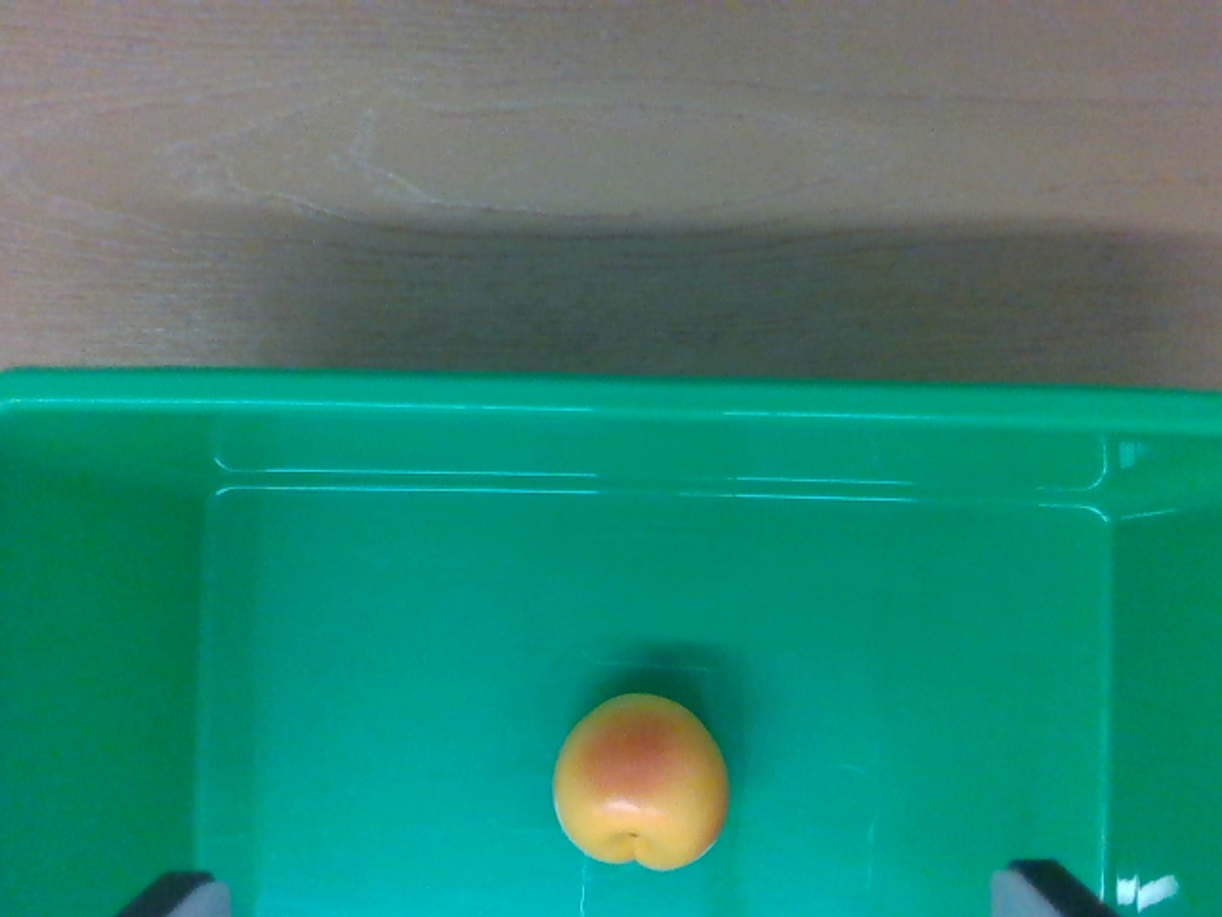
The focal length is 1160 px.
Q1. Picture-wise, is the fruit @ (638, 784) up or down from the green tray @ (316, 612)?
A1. down

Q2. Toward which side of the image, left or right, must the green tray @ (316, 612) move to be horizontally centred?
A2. right

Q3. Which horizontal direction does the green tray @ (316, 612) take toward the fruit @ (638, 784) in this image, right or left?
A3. right

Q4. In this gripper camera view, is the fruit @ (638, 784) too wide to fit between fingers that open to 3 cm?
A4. Yes

